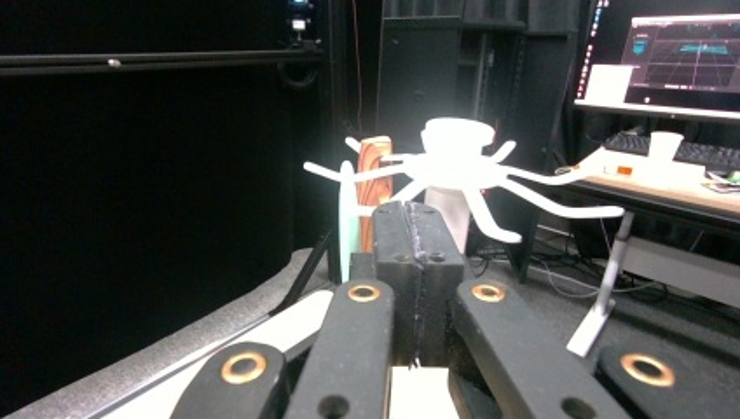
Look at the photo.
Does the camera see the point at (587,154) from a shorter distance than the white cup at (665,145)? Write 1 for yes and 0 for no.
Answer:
0
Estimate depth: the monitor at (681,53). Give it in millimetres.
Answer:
It's 1168 millimetres away.
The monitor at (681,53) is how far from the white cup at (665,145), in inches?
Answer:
Straight line: 13.3 inches.
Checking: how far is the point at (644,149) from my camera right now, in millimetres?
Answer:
I'd estimate 1227 millimetres.
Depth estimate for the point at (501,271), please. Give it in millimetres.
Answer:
About 1916 millimetres from the camera.
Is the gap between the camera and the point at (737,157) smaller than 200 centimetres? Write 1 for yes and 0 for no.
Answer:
1
